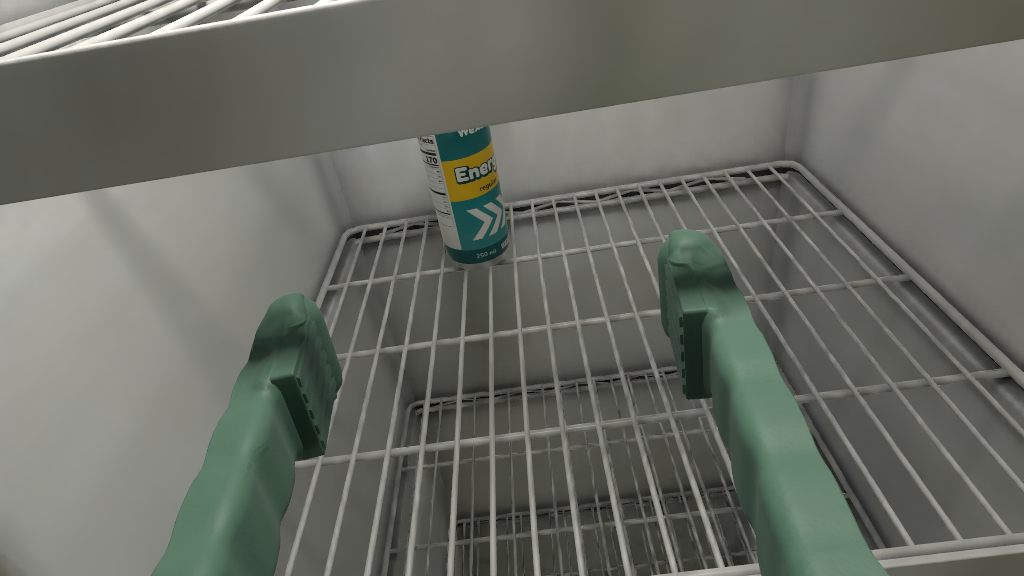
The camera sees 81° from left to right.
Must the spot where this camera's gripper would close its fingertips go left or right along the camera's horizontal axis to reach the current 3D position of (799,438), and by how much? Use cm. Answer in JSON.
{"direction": "right", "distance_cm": 5.2}

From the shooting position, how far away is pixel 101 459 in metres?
0.243

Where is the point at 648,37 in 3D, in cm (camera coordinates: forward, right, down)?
(12.5, 2.8, -5.2)

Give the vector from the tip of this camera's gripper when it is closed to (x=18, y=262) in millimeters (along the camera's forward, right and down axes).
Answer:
(42, -173, -17)

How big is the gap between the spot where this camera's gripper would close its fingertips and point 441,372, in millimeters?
536

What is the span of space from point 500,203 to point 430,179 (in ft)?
0.185

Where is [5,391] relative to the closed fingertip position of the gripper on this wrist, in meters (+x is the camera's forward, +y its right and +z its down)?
(0.029, -0.168, 0.028)

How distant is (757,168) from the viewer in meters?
0.554

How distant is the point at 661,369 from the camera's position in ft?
2.281

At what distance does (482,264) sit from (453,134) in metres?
0.108

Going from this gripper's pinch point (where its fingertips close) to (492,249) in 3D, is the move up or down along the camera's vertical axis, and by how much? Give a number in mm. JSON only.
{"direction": "up", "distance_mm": 38}

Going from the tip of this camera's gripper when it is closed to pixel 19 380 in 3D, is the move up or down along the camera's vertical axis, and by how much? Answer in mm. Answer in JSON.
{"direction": "down", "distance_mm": 25}

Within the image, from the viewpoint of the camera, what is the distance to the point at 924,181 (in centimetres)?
38.1

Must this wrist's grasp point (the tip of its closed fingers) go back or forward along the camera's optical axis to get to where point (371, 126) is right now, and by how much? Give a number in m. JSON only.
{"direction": "back", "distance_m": 0.043}

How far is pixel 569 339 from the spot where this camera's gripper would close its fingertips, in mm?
508

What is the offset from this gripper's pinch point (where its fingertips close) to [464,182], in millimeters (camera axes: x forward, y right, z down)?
(255, -29, -83)

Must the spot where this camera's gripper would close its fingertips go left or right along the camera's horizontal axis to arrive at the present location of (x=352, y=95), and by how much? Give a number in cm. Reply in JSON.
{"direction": "left", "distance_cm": 2.9}

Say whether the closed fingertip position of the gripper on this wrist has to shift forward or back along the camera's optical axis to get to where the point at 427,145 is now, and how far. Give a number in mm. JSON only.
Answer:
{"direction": "forward", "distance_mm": 245}

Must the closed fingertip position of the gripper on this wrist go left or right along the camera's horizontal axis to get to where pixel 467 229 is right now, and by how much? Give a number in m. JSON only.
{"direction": "left", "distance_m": 0.028}

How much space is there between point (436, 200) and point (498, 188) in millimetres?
47
